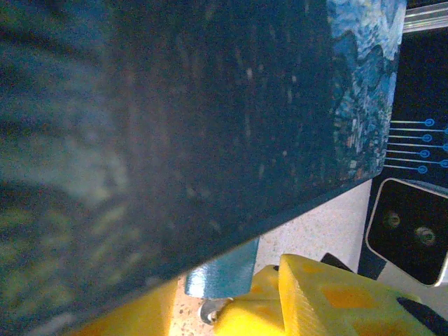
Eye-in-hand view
Work out how far the gripper fingertips are from the padlock located at 220,273.

Approx. 0.6 centimeters.

